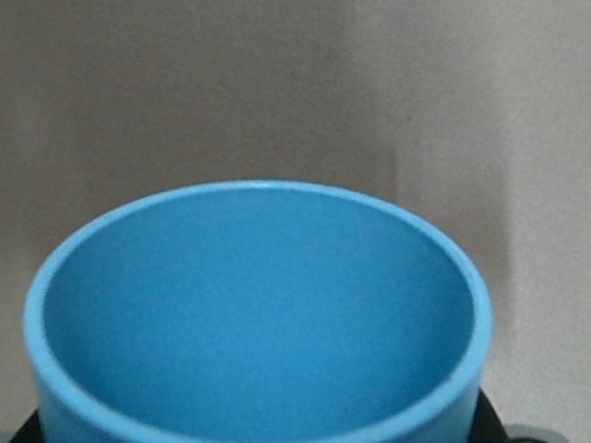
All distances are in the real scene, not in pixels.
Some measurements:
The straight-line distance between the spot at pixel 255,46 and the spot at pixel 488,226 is 76 mm.
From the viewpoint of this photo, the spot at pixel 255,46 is 166 mm away.
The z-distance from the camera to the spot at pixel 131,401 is 142 mm.
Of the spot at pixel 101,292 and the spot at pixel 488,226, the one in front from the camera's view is the spot at pixel 101,292.
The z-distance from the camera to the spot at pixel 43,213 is 177 mm.
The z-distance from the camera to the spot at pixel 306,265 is 145 mm.
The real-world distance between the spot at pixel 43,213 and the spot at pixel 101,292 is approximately 60 mm.
